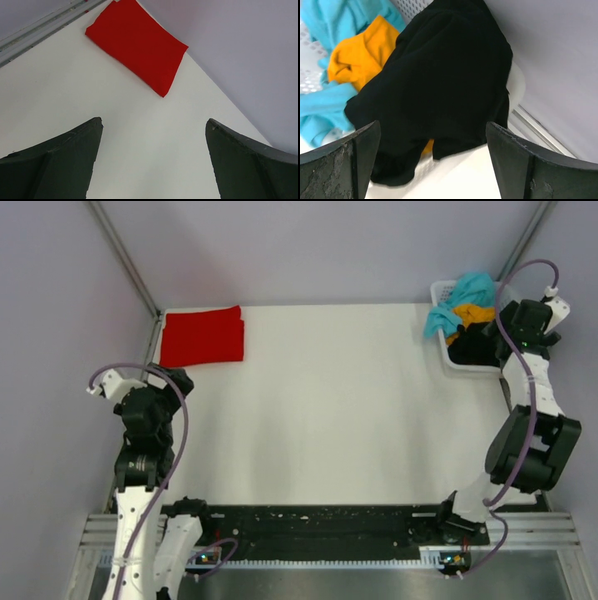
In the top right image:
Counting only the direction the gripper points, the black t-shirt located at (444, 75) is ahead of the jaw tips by 57 mm.
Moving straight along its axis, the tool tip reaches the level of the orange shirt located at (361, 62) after 126 mm.
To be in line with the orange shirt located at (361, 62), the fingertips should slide 104 mm to the left.
